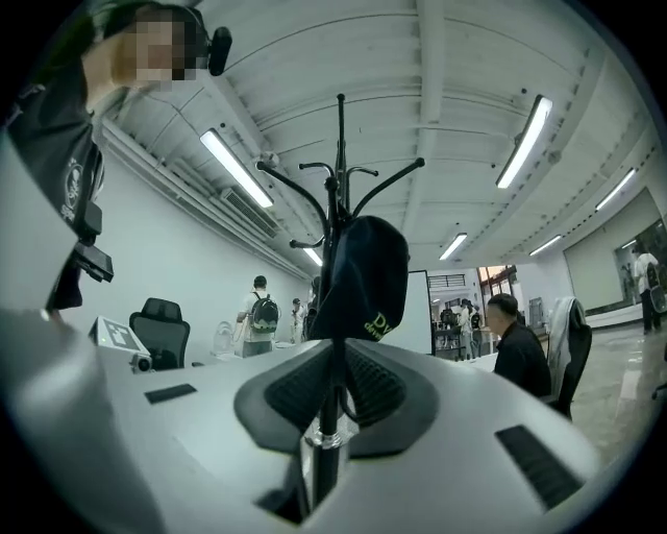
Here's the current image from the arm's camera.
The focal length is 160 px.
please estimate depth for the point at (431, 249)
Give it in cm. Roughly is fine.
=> The point at (431, 249) appears at a camera distance of 387 cm.
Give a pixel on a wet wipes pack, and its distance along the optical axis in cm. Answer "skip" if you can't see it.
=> skip
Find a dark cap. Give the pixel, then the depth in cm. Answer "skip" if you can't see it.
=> (360, 272), 22 cm
